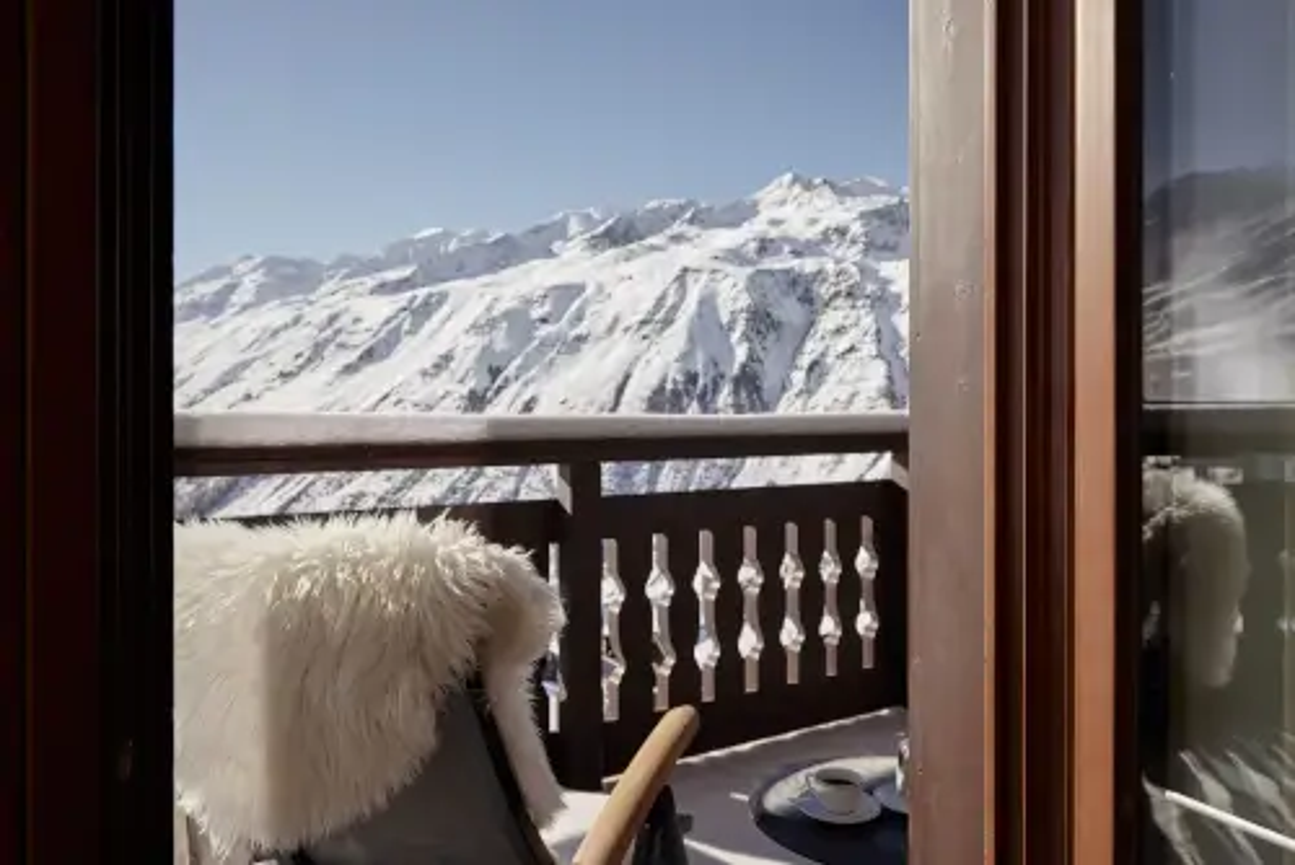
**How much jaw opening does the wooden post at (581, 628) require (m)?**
Around 0.10 m across.

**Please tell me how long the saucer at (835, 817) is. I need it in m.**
It's 0.17 m long.

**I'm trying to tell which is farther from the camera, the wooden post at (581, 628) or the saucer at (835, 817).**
The wooden post is the more distant one.

